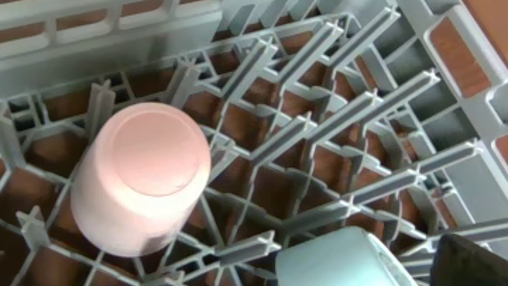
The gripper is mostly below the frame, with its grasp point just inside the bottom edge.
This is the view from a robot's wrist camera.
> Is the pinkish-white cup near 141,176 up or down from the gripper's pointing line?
down
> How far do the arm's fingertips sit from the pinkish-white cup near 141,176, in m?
0.121 meters
